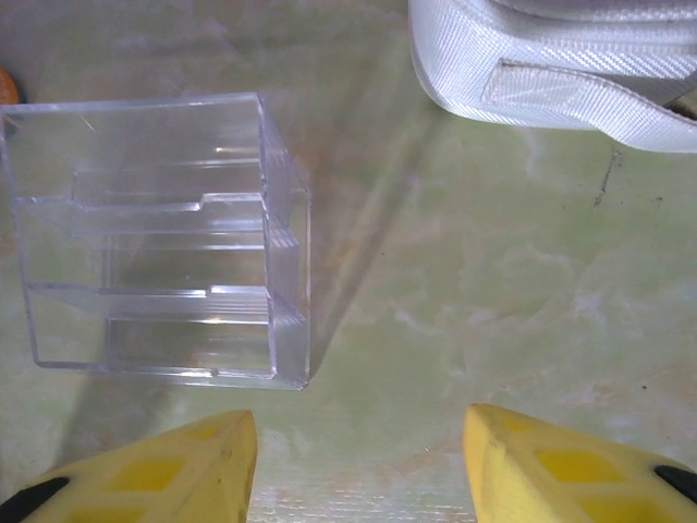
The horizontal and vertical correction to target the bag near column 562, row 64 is 6.1 cm right and 7.3 cm up.
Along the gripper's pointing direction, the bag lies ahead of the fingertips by 7.0 cm.
